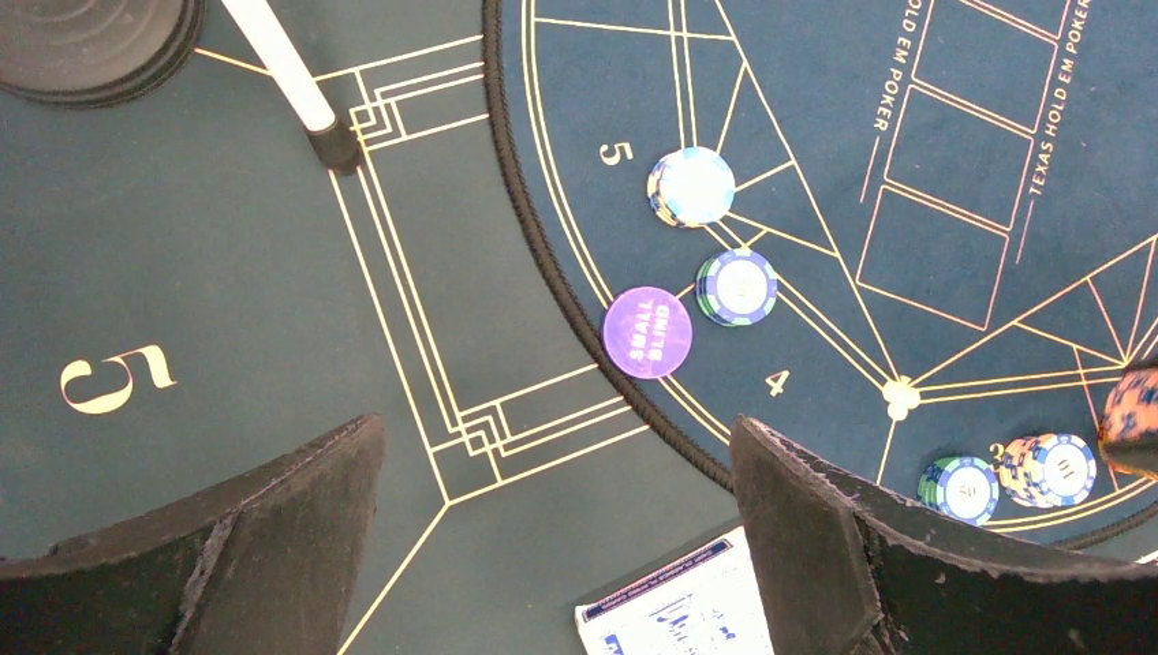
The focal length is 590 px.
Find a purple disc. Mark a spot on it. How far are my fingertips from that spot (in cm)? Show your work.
Where the fingertips would meet: pixel (556, 429), depth ≈ 14.8 cm
Purple disc: pixel (645, 321), depth ≈ 30.1 cm
Forward = object depth - fingertip depth = 30.1 - 14.8 = 15.3 cm
Right of the fingertips ≈ 3.7 cm
Down from the fingertips ≈ -3.0 cm
Straight-line distance = √(forward² + right² + down²) = √(15.3² + 3.7² + (-3.0)²) = 16.0 cm
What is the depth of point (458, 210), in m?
0.294
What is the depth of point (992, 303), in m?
0.344
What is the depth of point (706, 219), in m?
0.300
